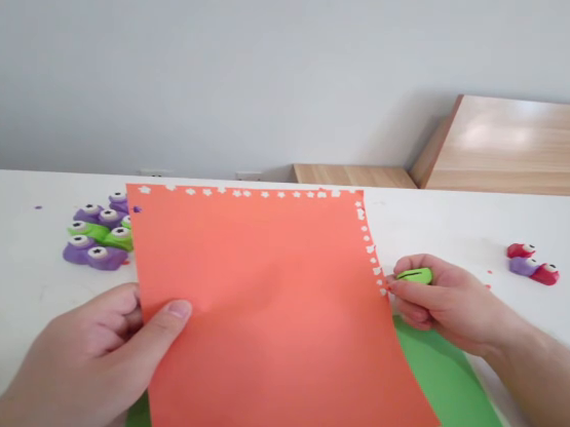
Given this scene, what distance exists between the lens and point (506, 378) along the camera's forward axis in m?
0.227

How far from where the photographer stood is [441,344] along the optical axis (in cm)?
28.5

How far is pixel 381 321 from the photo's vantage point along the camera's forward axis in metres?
0.280

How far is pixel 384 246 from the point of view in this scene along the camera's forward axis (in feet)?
1.411

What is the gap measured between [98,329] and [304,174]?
2.995 ft

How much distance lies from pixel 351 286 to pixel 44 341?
222 mm

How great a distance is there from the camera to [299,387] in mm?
225

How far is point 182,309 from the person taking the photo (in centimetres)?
22.8

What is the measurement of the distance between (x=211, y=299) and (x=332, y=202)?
0.541ft

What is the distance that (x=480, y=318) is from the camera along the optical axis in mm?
229

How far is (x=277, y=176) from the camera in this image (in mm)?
1092

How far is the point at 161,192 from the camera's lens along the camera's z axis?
26.0cm

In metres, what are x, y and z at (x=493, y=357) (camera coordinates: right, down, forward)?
(0.178, 0.162, 0.233)

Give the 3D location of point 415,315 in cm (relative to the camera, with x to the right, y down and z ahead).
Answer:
(12.1, 12.5, 27.0)

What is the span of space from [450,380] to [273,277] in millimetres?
212

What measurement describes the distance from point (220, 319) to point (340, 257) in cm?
12.7

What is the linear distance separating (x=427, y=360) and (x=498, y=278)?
0.644 ft

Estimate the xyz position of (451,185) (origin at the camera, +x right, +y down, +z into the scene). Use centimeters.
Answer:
(57.4, -12.4, 106.2)
